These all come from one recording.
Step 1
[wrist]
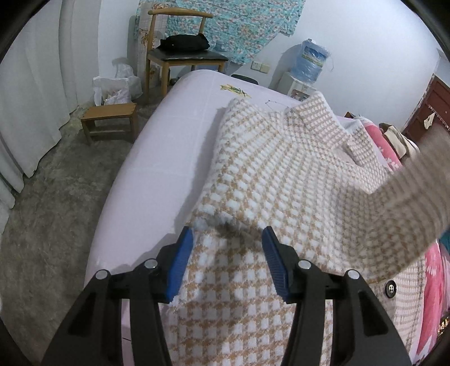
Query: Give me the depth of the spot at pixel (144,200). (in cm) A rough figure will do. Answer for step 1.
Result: about 14 centimeters
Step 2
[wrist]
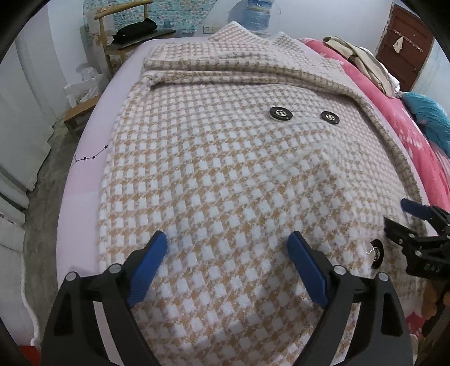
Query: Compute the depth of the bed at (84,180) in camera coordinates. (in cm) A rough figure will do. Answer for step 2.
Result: about 13 centimeters
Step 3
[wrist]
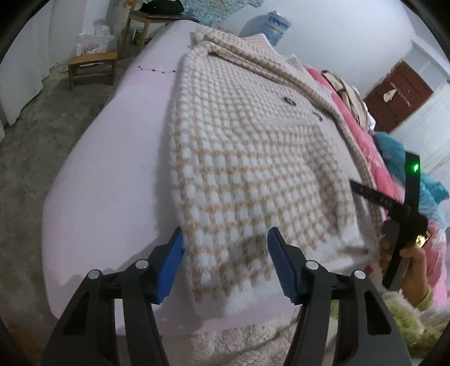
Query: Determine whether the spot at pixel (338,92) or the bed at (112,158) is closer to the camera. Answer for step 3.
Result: the bed at (112,158)
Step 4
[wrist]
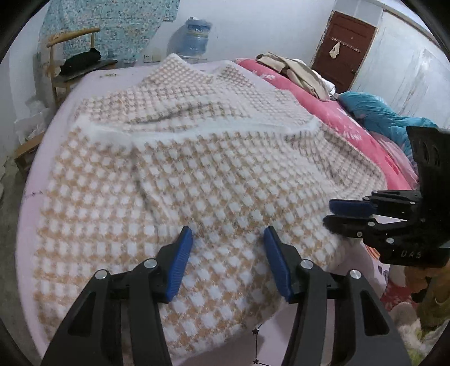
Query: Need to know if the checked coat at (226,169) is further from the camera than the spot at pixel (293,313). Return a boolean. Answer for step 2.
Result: true
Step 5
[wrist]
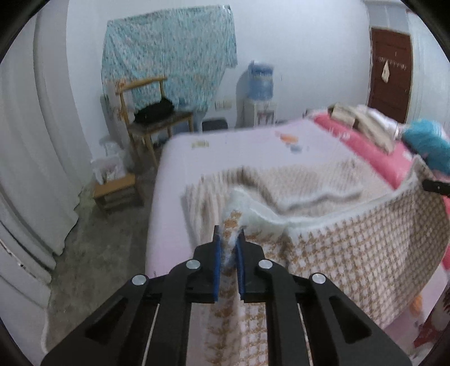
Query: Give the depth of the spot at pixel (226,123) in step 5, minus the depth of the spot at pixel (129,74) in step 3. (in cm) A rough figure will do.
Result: 129 centimeters
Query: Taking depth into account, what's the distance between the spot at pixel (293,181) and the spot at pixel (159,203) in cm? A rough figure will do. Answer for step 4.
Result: about 12 centimeters
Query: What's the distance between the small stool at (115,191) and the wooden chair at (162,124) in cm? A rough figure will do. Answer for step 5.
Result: about 49 centimeters
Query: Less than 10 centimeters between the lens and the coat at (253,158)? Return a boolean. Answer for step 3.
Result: false
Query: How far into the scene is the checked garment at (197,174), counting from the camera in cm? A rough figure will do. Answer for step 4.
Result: about 14 centimeters
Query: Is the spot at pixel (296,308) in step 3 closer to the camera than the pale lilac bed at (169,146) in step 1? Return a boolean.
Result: true
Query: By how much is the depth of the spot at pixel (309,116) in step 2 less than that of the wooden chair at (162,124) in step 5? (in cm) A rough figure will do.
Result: 78 centimeters
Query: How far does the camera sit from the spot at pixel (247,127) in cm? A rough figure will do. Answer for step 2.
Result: about 16 centimeters
